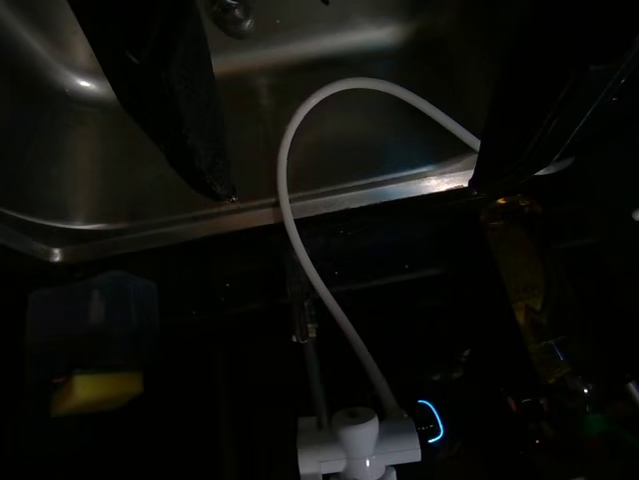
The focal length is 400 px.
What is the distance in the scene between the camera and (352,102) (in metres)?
0.464

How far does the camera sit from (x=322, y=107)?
0.467 m

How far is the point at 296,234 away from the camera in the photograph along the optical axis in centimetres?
42.9

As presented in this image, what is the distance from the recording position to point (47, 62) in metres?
0.407

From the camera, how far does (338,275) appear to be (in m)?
0.510

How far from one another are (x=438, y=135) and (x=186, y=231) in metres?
0.300

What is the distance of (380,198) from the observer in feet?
1.445

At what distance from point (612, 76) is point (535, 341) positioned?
0.440m

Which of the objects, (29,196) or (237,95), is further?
(237,95)

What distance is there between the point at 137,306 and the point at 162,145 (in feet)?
1.442

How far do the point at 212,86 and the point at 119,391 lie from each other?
46.0cm

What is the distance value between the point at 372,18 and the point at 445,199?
0.734 feet

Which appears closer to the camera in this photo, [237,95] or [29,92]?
[29,92]

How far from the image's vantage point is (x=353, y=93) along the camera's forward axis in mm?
465

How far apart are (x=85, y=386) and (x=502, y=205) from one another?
52.4 cm

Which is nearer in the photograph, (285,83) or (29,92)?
(29,92)

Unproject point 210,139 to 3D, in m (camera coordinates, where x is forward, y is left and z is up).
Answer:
(0.088, 0.024, 0.025)

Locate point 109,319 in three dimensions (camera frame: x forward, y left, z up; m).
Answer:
(0.448, 0.239, -0.079)

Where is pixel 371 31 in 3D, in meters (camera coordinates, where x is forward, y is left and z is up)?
(0.452, -0.062, 0.254)

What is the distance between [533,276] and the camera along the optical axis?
461 mm

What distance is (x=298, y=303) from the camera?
1.397 ft
